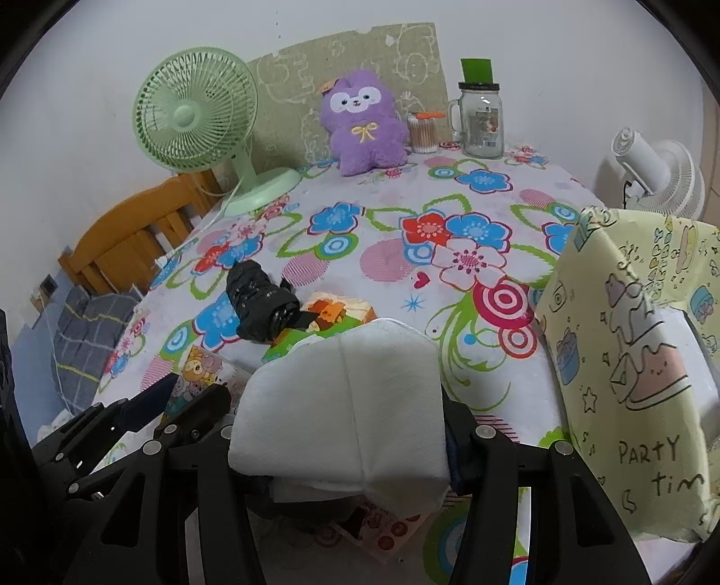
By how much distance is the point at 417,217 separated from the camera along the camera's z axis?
300mm

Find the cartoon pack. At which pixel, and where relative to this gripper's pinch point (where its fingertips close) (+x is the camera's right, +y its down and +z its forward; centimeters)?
(202, 365), offset (-9.8, -0.1, 2.3)

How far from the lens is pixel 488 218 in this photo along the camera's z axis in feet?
0.890

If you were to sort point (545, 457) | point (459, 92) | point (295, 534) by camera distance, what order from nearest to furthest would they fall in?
point (545, 457)
point (295, 534)
point (459, 92)

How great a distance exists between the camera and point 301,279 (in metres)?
0.270

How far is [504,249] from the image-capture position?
0.233 m

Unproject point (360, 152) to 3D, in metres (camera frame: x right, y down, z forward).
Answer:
(0.005, -0.256, 0.404)

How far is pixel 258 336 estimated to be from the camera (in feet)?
0.685

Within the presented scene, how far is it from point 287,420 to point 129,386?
0.285 meters

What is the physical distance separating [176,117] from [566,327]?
49.2 centimetres

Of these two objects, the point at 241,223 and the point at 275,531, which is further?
the point at 241,223

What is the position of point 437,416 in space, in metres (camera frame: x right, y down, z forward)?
(0.025, 0.034, 0.080)

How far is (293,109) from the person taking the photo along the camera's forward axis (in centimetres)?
45.8

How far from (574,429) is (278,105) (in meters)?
0.662

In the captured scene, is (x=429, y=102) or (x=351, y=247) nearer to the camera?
(x=351, y=247)

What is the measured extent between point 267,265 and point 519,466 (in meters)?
0.302

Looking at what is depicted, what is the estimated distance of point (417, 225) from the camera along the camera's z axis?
0.286 metres

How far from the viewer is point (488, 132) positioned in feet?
1.165
